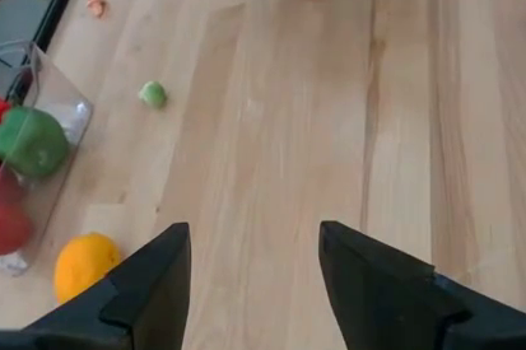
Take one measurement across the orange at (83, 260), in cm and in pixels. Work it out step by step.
Physical size ~ 6.0 cm
Edge pixels: (54, 282), (112, 240)
Apparent size = sqrt((112 - 54)**2 + (282 - 240)**2) = 72 px
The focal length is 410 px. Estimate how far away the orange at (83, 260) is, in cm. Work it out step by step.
Depth = focal length * physical size / apparent size = 410 * 6.0 / 72 = 34.2 cm
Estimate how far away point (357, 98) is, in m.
0.35
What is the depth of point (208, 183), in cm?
38.9
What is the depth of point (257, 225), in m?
0.35
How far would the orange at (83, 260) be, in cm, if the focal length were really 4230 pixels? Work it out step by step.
Depth = focal length * physical size / apparent size = 4230 * 6.0 / 72 = 352.5 cm
